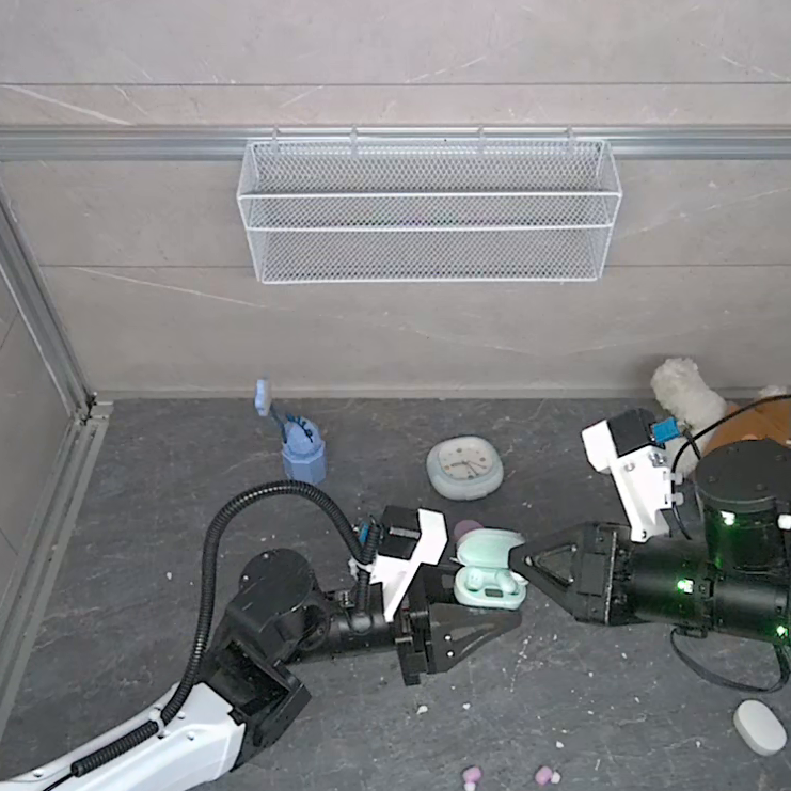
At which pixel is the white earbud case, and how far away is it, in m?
(766, 734), 0.852 m
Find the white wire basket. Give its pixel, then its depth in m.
(312, 227), 0.955 m
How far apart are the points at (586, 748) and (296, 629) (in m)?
0.453
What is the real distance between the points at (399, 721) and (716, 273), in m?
0.733
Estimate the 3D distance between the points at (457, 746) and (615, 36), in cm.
82.2
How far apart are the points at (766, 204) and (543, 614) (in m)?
0.606
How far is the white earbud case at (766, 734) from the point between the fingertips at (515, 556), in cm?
46.3
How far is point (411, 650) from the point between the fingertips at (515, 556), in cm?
10.8
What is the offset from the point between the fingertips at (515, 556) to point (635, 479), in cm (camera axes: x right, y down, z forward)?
7.7, -6.0, -5.4
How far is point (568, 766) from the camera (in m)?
0.869
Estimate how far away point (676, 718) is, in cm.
90.7
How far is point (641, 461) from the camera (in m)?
0.534
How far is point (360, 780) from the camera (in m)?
0.857
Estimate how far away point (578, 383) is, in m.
1.249
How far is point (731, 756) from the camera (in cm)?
87.2
